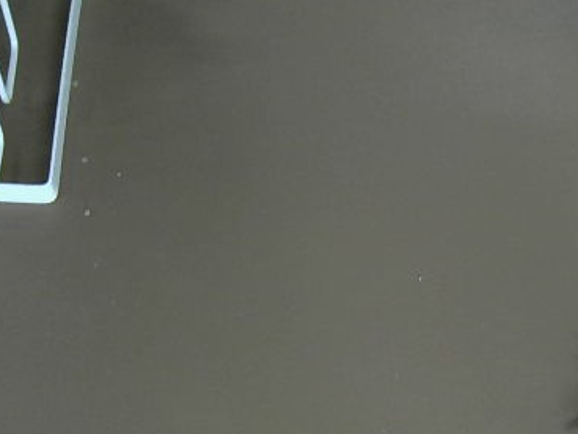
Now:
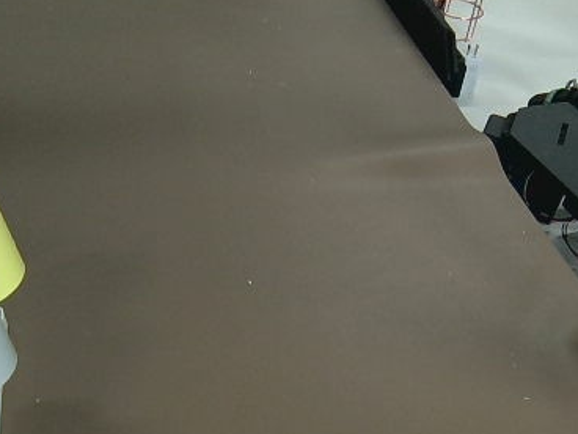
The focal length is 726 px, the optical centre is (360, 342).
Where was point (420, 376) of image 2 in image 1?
[552, 63]
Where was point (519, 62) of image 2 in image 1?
out of view
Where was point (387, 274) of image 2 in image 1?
out of view
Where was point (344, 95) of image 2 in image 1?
out of view
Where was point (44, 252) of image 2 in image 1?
out of view
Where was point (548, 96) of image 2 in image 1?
out of view
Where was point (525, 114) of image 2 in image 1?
out of view
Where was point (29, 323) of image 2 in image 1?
out of view
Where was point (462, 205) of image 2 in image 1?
out of view
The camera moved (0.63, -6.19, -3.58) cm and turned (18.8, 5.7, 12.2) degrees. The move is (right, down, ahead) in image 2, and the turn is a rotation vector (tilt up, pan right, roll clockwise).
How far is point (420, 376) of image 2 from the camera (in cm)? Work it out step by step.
Match in image 1: (552, 63)
Lens distortion: small
Without the rotation = (552, 63) rotated by (-18.8, -5.7, -12.2) degrees = (432, 292)
Disparity in y = 292 − 376 = -84 px
Pixels from centre = 292 − 342 = -50 px
Depth = (focal length × move down − pixels from centre × move ahead) / disparity = (726 × (-6.19) − (-50) × (-3.58)) / (-84) = (-4493.94 − 179) / (-84) = -4672.94 / (-84) = 55.6 cm
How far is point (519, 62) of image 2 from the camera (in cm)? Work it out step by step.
Match in image 1: out of view, so can't triangulate
Depth by eye ≈ 122.0 cm
